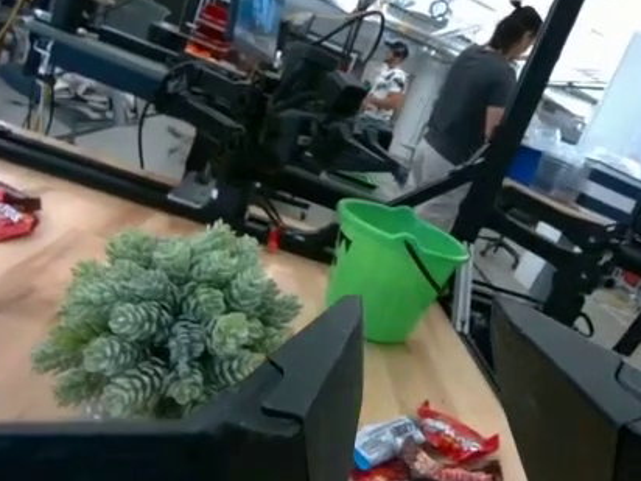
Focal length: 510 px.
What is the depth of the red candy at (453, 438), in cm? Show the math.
Actual size ~ 6.5 cm
Endpoints: (419, 422), (487, 454)
Size in pixels = sqrt((487 - 419)**2 + (454 - 422)**2) = 75 px
Depth = focal length * actual size / size in pixels = 510 * 6.5 / 75 = 44.2 cm
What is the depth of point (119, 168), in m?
0.761
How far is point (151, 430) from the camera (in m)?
0.035
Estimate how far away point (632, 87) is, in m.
3.773
